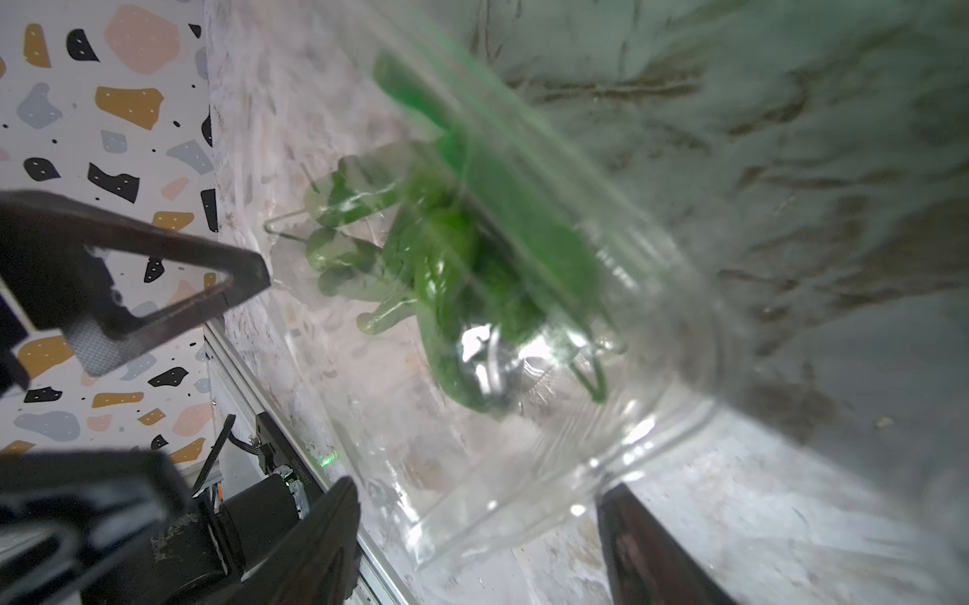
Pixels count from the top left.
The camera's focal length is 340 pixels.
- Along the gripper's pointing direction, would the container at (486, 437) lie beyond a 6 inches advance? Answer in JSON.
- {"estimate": false}
